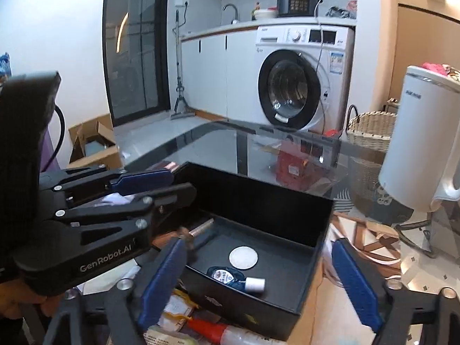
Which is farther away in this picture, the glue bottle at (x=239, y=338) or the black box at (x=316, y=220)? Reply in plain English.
Ranking the glue bottle at (x=239, y=338) and the black box at (x=316, y=220) by depth, the farther comes out as the black box.

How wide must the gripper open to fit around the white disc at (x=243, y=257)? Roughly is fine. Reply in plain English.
The white disc at (x=243, y=257) is approximately 3 centimeters in width.

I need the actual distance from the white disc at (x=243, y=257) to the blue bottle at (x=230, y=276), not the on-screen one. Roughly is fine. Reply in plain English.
The 3D distance between the white disc at (x=243, y=257) and the blue bottle at (x=230, y=276) comes to 3 centimeters.

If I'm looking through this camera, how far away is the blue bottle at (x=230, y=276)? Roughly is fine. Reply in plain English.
In this image, the depth of the blue bottle at (x=230, y=276) is roughly 20 centimeters.

